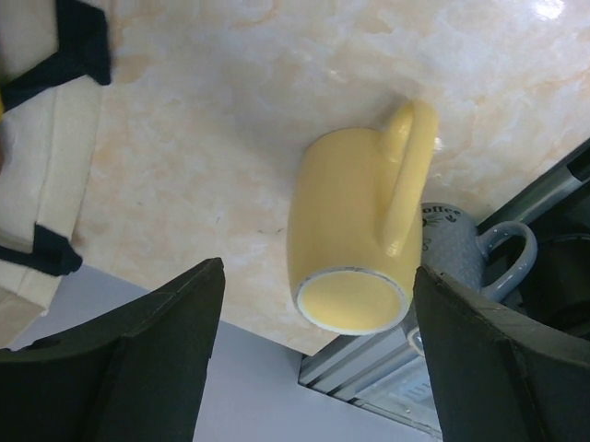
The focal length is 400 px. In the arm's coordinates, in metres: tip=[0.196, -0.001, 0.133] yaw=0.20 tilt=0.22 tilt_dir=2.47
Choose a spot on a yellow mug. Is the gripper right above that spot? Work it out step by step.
Yellow mug: pixel (353, 226)
Where the gripper would land: (343, 130)
Error right in the image ~ 0.012 m
Error up in the image ~ -0.012 m
Image right, in the arm's axes = (cos(yaw), sin(yaw)) = (cos(0.20), sin(0.20)) = (0.980, 0.199)
Image up, in the arm's axes = (-sin(yaw), cos(yaw)) = (-0.199, 0.980)
Move = error right * image right + error up * image up = 0.012 * (0.980, 0.199) + (-0.012) * (-0.199, 0.980) = (0.014, -0.009) m
Target = tip + move = (0.196, -0.001) + (0.014, -0.009) = (0.210, -0.010) m
Length of the move = sqrt(0.014**2 + (-0.009)**2) = 0.017 m
Lined up (within 0.02 m)? 0.017 < 0.02, so yes
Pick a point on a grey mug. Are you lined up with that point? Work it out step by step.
Grey mug: pixel (456, 250)
Where the gripper would land: (343, 130)
Error right in the image ~ 0.077 m
Error up in the image ~ -0.065 m
Image right, in the arm's axes = (cos(yaw), sin(yaw)) = (cos(0.20), sin(0.20)) = (0.980, 0.199)
Image up, in the arm's axes = (-sin(yaw), cos(yaw)) = (-0.199, 0.980)
Move = error right * image right + error up * image up = 0.077 * (0.980, 0.199) + (-0.065) * (-0.199, 0.980) = (0.088, -0.048) m
Target = tip + move = (0.196, -0.001) + (0.088, -0.048) = (0.284, -0.049) m
Length of the move = sqrt(0.088**2 + (-0.048)**2) = 0.100 m
Lined up (within 0.02 m)? 0.100 >= 0.02, so no
